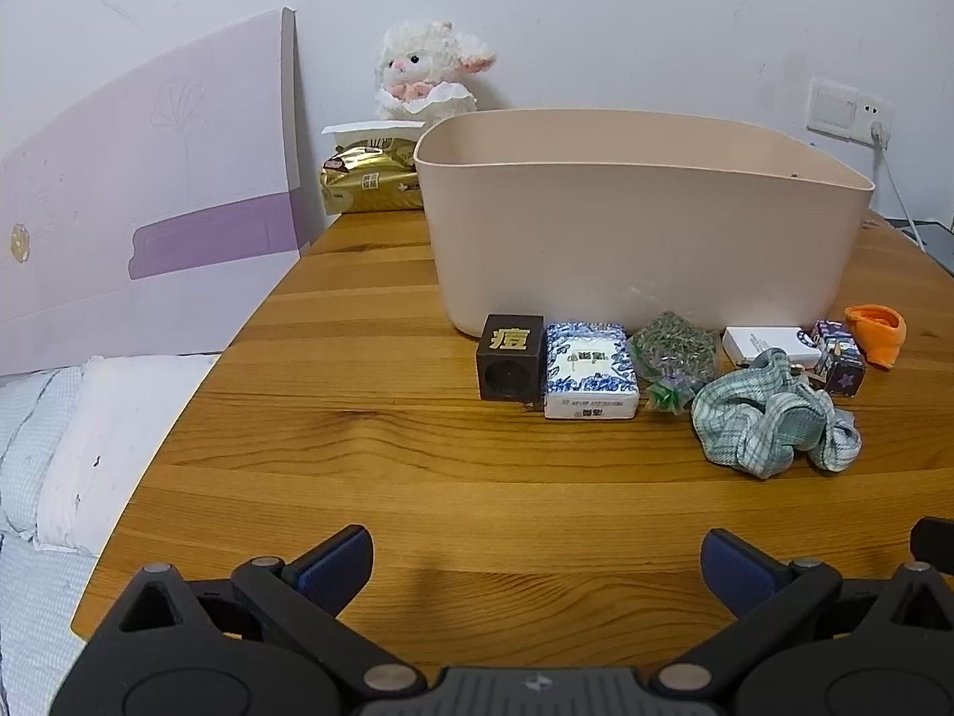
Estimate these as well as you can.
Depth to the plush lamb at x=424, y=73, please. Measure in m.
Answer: 0.512 metres
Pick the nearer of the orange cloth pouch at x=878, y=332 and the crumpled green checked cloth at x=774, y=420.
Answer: the crumpled green checked cloth
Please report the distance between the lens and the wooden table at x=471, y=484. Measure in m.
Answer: 0.235 metres
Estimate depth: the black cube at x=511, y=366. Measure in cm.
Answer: 26.3 centimetres
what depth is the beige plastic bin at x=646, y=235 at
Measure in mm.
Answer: 259 millimetres
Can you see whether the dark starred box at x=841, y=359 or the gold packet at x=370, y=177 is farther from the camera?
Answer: the gold packet
